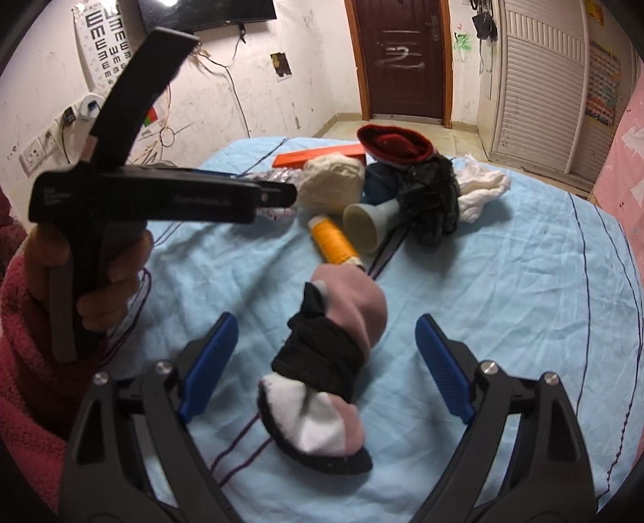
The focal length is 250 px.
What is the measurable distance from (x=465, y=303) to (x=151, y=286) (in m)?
0.24

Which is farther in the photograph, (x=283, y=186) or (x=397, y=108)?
(x=397, y=108)

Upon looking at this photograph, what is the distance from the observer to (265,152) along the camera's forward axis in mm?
301

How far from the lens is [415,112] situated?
6.695 ft

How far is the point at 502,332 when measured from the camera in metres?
0.11

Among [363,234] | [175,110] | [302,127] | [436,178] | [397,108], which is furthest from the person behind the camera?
[397,108]

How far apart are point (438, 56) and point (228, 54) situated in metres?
1.78

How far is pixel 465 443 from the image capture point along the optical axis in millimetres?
41

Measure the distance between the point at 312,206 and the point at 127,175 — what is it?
0.13 metres

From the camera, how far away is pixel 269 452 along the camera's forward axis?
9.1 cm

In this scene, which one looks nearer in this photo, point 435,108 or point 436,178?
point 436,178

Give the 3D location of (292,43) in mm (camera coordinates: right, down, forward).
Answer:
(-254, -1605, 1366)

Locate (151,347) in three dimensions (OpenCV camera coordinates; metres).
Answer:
(-0.127, 0.069, 0.138)

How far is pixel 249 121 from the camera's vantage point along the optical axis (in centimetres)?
125.3

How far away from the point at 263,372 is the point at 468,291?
5.12 inches

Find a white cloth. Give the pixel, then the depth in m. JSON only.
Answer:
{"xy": [479, 189], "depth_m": 0.169}

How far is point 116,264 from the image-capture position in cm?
10.5

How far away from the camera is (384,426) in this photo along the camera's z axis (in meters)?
0.10
